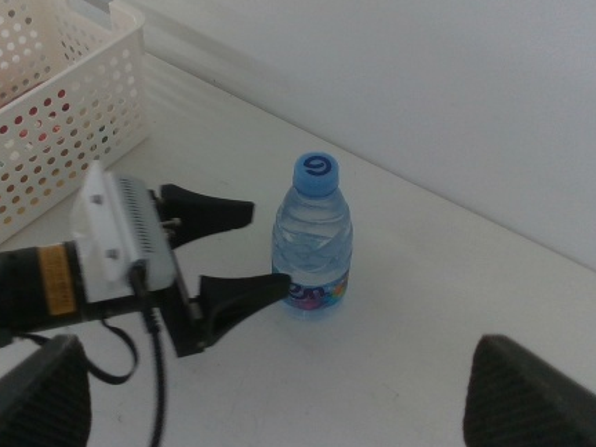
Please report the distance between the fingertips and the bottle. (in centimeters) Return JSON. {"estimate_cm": 34.2}
